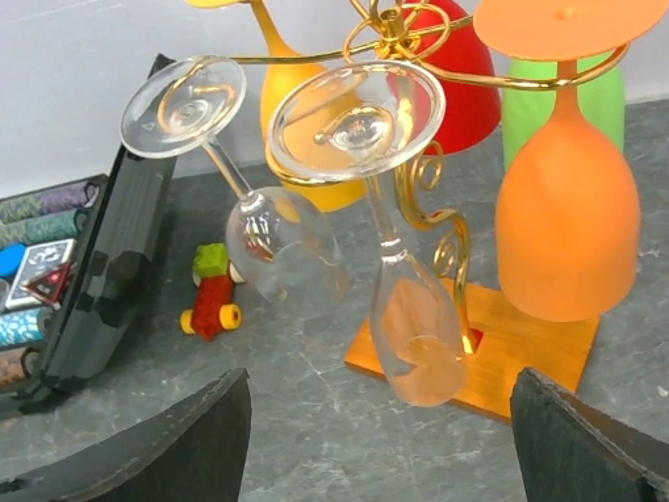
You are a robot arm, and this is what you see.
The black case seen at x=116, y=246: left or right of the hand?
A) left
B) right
A

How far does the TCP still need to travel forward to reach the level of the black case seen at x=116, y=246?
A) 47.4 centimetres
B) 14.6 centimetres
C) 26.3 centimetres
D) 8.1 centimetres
C

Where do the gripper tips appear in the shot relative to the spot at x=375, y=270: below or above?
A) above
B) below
B

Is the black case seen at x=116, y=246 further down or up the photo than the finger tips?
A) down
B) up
B

